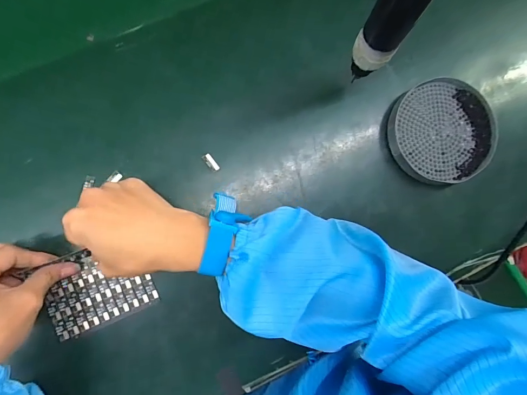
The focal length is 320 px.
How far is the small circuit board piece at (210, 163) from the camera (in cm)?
33.7
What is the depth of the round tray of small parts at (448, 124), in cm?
35.4
